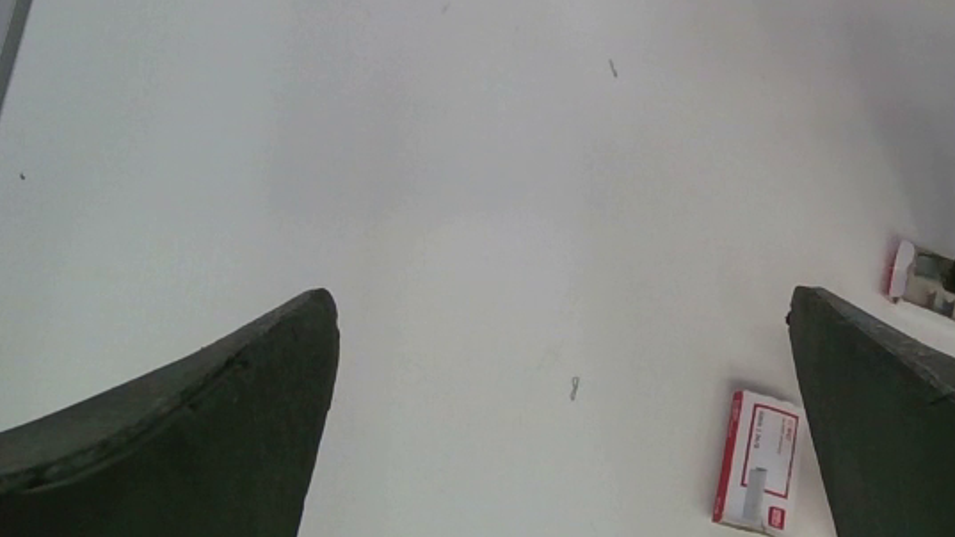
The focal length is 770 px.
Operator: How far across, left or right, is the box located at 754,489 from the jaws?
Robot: Right by 9.2 centimeters
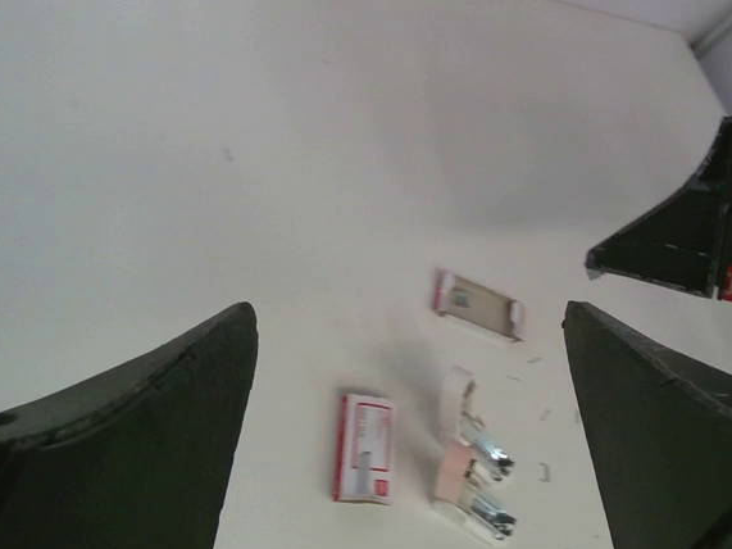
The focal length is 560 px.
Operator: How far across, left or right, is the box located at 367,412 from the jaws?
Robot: Left by 3.2 centimeters
